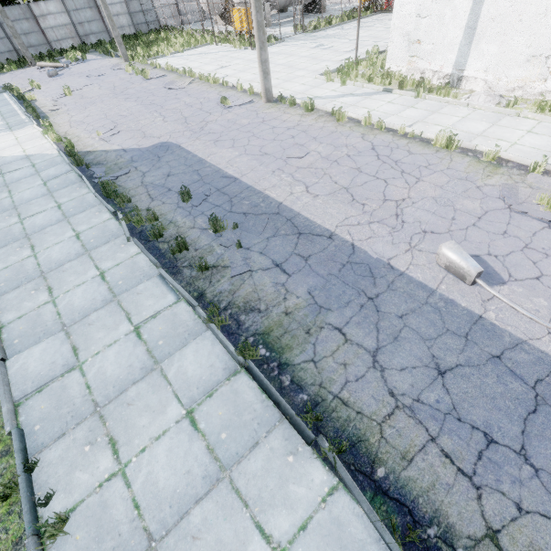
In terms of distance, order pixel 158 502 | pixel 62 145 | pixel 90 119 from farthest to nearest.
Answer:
pixel 90 119, pixel 62 145, pixel 158 502

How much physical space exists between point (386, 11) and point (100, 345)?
1406 inches

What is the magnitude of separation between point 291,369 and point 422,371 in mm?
1956

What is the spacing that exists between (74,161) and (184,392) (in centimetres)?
997

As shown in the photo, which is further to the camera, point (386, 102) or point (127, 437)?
point (386, 102)

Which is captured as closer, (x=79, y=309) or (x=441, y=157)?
(x=79, y=309)

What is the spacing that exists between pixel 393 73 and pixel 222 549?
17337 mm

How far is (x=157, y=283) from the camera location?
613 cm

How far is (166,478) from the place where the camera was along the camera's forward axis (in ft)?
12.4

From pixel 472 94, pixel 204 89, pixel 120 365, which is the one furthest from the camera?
pixel 204 89

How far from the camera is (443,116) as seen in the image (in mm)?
10196

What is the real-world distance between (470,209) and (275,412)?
20.3 feet

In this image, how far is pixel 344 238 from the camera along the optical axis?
6.46 meters

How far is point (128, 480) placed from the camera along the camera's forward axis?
381 centimetres

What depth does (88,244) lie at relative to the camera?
7341mm

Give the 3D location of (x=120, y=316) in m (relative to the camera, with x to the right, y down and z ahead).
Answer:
(-2.96, 0.78, 5.66)

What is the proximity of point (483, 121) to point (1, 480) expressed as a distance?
14405 millimetres

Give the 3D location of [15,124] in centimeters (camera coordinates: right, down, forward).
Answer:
(-1289, -748, 1475)

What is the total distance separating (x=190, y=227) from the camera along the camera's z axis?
734cm

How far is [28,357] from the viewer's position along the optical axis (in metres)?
5.20

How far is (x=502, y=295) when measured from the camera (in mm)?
4784

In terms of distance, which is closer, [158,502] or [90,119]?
[158,502]

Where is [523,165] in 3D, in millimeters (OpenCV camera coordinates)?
(6589, -2917, 7613)
